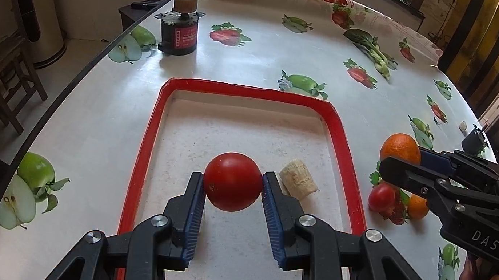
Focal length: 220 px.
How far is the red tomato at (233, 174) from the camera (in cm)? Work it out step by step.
Real size: about 3.1 cm
Endpoints: (233, 152), (233, 211)
Apparent size = 211 - 152 = 59 px
Depth = focal length * real size / apparent size = 220 * 3.1 / 59 = 11.6 cm
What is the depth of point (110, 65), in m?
0.271
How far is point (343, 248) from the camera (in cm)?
6.8
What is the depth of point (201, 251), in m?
0.161
